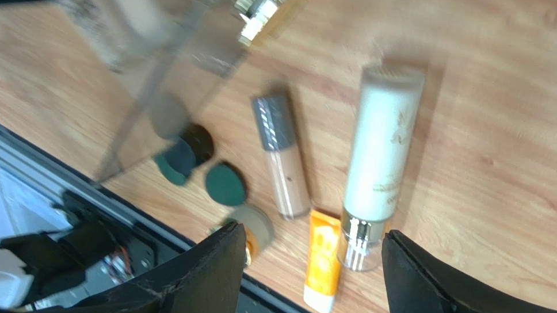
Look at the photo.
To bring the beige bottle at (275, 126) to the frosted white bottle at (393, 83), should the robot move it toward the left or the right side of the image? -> right
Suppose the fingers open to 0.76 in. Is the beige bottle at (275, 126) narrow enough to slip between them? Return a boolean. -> false
